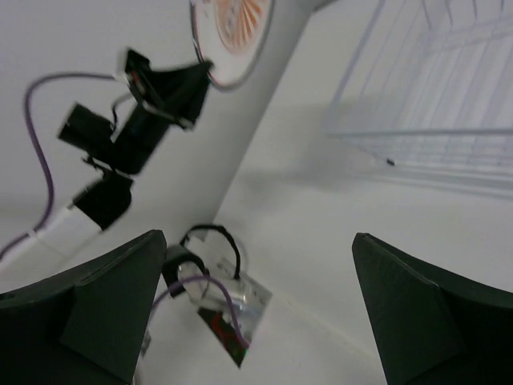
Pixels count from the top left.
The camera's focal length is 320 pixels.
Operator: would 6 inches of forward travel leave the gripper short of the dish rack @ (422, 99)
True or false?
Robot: true
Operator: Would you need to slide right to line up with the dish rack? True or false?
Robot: true
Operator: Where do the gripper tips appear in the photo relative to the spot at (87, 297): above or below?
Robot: above
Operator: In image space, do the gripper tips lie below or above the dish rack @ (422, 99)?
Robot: below
